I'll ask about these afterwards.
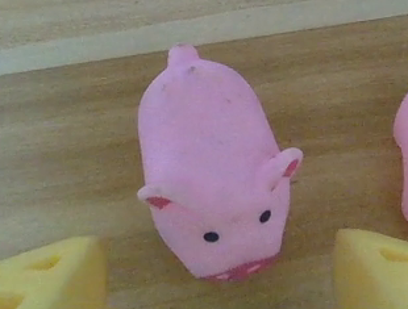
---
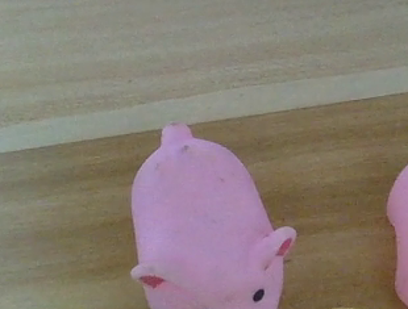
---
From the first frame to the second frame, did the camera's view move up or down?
Up.
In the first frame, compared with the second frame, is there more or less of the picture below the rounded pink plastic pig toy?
More.
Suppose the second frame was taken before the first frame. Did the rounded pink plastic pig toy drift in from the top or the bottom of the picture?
The bottom.
